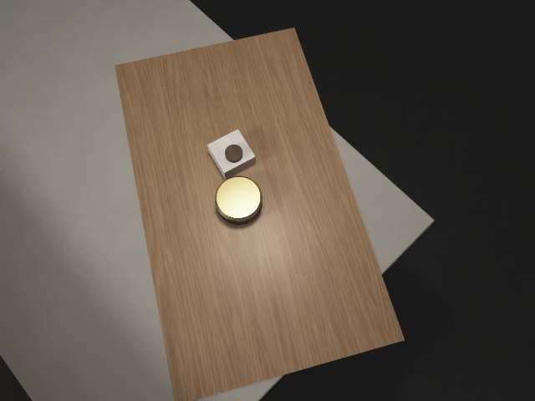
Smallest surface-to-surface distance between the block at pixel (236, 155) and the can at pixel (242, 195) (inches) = 0.5 inches
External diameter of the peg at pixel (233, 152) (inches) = 1.3 inches
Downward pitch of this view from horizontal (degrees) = 70 deg
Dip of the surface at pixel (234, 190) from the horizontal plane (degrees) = 0 deg
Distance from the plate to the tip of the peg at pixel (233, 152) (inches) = 0.4 inches
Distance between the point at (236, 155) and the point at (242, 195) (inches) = 2.9 inches
